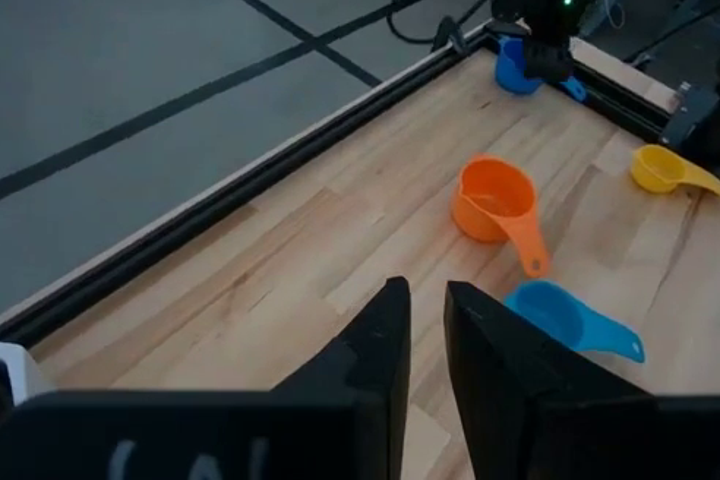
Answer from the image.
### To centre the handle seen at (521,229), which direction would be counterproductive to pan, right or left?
left

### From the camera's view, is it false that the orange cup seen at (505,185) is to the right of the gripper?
no

